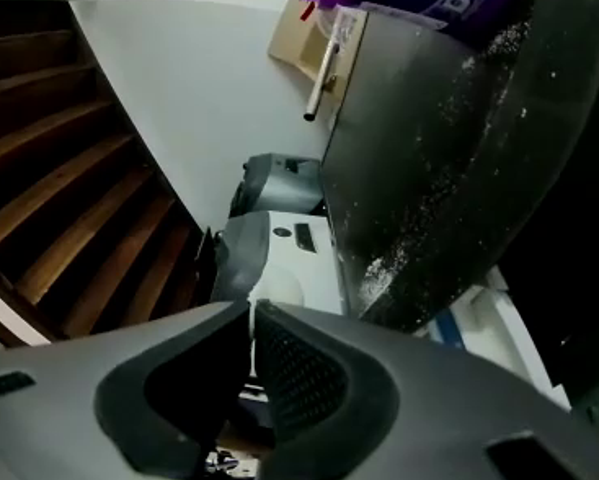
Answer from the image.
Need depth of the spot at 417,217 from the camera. 9.9 in
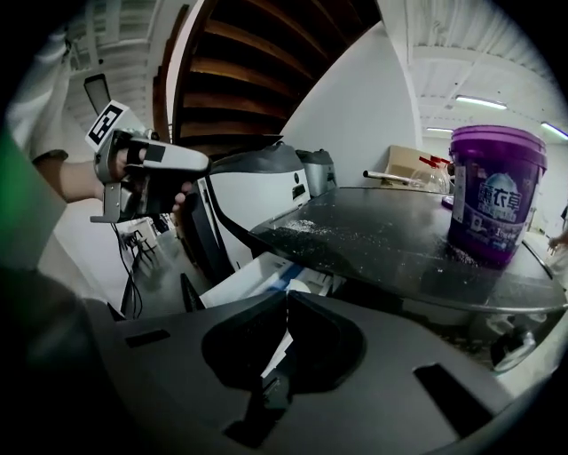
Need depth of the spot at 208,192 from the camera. 21.5 in
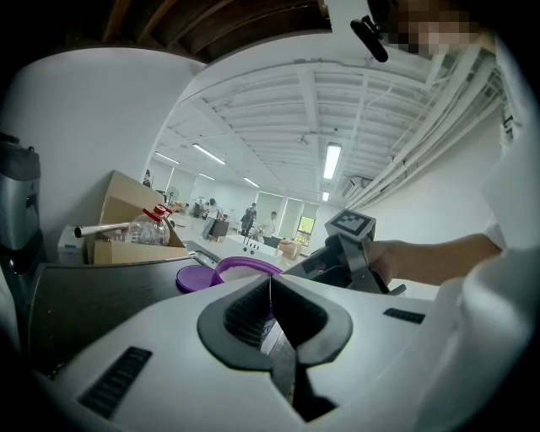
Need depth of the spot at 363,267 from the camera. 5.1 in
